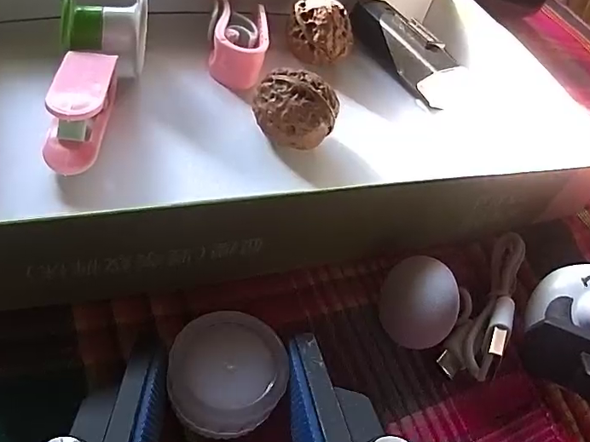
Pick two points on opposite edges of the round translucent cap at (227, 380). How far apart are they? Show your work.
Real size ≈ 3.0 cm
Edge pixels: (224, 440), (232, 310)
Apparent size = sqrt((232 - 224)^2 + (440 - 310)^2) = 130 px
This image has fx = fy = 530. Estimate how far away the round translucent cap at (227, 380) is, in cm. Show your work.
Depth = focal length * real size / apparent size = 530 * 3.0 / 130 = 12.2 cm
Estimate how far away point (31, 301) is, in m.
0.129
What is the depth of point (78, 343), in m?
0.129
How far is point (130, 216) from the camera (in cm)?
11.2
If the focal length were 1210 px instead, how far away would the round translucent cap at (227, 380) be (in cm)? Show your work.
Depth = focal length * real size / apparent size = 1210 * 3.0 / 130 = 27.9 cm
